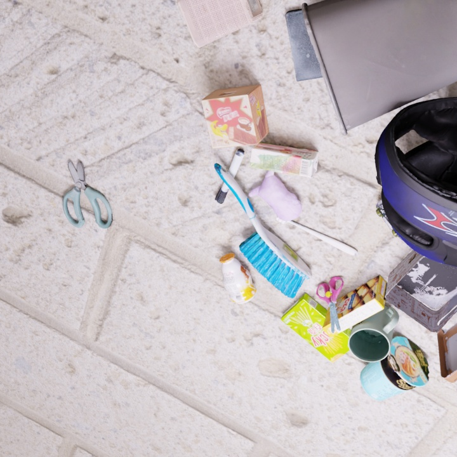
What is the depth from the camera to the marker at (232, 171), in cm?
117.7
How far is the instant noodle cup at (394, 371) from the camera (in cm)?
123.0
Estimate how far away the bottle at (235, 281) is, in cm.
126.1
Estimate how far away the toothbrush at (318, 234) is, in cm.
117.8
